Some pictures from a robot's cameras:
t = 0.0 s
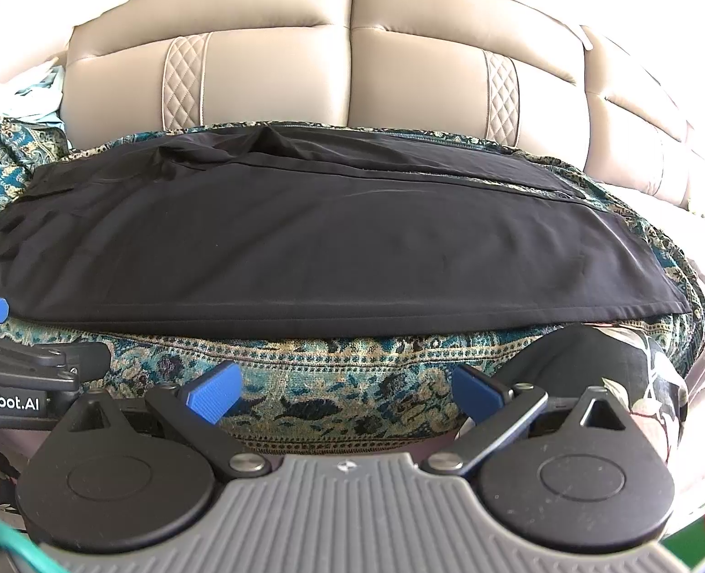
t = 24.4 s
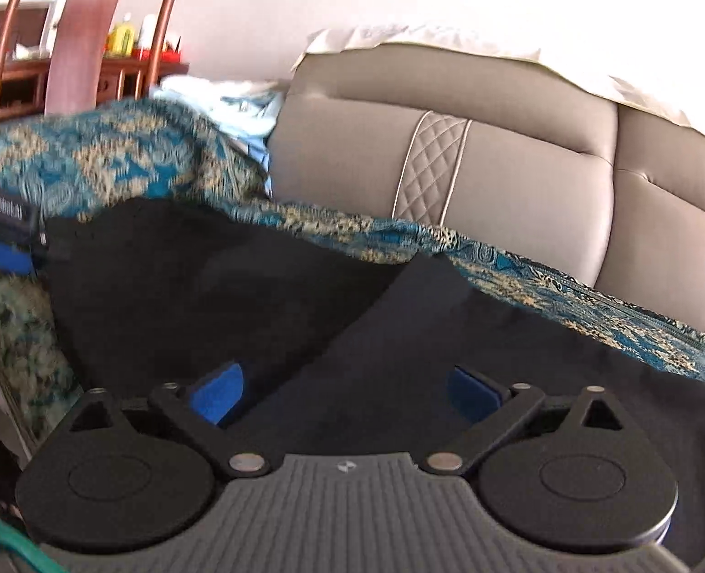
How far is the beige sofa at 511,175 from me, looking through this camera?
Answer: ~49 centimeters
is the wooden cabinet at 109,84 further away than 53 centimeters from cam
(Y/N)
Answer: Y
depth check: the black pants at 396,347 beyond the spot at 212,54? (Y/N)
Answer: N
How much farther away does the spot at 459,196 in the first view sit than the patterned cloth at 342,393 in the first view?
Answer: ~15 centimeters
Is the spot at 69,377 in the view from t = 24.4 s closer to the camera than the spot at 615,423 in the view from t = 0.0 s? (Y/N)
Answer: N
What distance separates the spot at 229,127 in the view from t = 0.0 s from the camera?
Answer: ~54 centimeters
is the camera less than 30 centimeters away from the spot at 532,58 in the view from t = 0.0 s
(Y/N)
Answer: N
